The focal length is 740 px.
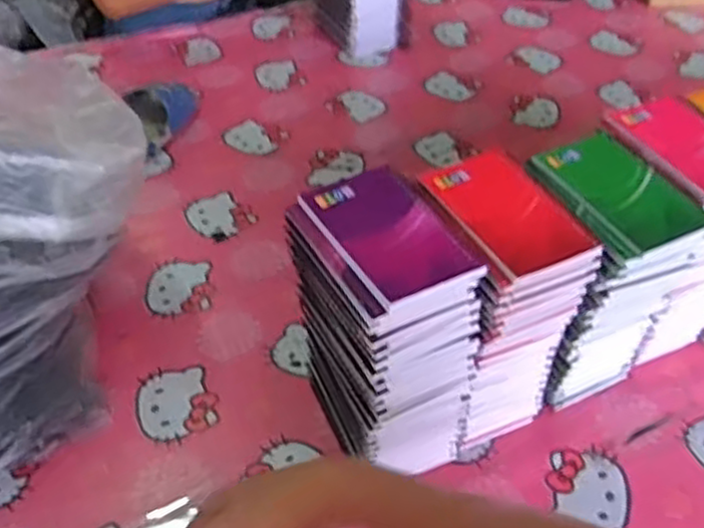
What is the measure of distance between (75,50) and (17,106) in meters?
0.463

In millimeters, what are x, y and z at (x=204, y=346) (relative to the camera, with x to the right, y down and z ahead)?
(-155, 87, 777)

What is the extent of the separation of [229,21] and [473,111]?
48.9cm

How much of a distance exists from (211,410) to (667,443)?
0.439 metres

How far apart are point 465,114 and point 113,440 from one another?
2.252 ft

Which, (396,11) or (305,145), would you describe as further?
(396,11)

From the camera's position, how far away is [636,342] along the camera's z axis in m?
0.716

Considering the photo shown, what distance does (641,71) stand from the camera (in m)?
1.228

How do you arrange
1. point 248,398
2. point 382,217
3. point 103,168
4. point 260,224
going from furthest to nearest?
1. point 260,224
2. point 248,398
3. point 103,168
4. point 382,217

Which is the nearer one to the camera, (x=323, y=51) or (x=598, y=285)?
(x=598, y=285)

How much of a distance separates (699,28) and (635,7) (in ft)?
0.397

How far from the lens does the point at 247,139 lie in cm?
104.2

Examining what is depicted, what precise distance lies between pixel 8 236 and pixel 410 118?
65.8 centimetres

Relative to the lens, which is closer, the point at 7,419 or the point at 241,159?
the point at 7,419

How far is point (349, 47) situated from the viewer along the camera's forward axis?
1.209 metres

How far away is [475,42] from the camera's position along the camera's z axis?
1253 millimetres

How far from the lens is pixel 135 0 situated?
113.4cm

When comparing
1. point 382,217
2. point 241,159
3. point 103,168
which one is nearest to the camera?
point 382,217

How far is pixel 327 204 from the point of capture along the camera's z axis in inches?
22.15

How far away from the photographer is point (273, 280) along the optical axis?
837 millimetres

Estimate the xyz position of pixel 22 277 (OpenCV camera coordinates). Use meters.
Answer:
(-0.274, 0.011, 0.619)

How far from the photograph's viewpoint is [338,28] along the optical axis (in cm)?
122.1

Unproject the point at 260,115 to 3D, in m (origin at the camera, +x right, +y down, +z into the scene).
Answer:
(-0.135, -0.218, 1.097)
